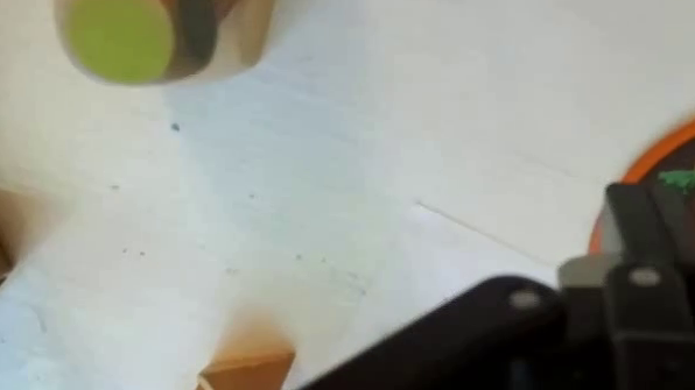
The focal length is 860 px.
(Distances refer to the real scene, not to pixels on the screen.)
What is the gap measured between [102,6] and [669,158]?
0.419 feet

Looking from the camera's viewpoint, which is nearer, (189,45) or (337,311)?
(189,45)

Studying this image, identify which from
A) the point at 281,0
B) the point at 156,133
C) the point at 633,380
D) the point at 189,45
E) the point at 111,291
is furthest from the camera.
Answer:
the point at 111,291

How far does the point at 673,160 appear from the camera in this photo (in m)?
0.19

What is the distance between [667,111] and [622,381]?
0.11m

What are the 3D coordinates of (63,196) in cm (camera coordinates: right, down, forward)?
(-7.0, 0.0, 23.1)

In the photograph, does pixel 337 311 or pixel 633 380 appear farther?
pixel 337 311

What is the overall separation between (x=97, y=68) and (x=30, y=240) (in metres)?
0.11

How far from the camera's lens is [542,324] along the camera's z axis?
4.50 inches

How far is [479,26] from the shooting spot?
0.19 meters

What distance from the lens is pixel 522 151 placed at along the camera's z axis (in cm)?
20.1

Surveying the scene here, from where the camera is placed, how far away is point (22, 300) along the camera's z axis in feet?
0.81

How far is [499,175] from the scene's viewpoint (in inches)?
8.08

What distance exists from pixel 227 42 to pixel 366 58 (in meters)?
0.04

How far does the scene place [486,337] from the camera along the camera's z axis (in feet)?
0.36

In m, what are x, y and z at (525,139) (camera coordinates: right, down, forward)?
(0.042, -0.013, 0.200)

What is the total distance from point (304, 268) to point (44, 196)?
0.222 feet

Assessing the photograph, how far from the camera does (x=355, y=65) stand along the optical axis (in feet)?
0.66

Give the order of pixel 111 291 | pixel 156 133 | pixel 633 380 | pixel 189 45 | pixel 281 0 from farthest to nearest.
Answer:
pixel 111 291 → pixel 156 133 → pixel 281 0 → pixel 189 45 → pixel 633 380

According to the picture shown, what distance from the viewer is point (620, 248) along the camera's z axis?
0.14m

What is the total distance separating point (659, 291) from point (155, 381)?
169 millimetres

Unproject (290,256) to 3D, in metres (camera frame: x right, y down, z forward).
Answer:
(-0.014, 0.016, 0.226)

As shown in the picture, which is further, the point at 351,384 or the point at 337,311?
the point at 337,311
